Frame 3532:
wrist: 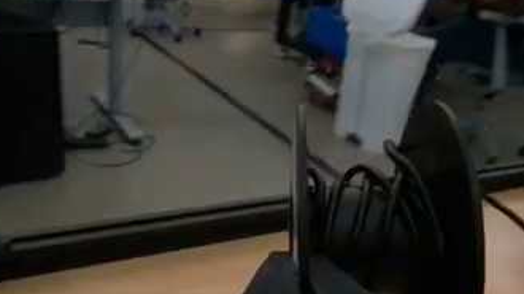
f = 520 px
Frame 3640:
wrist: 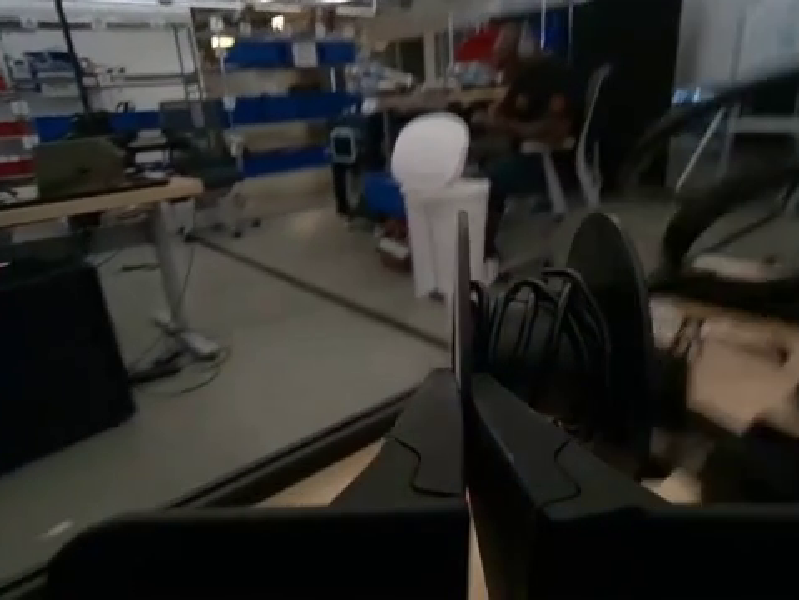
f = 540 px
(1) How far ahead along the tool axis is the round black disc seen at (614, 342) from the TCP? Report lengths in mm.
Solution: 22 mm.
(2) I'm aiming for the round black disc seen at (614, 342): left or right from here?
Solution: Right.
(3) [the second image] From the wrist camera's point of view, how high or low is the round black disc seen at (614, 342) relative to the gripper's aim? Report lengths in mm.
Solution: 3 mm up.
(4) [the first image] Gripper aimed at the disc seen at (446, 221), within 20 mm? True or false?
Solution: False.
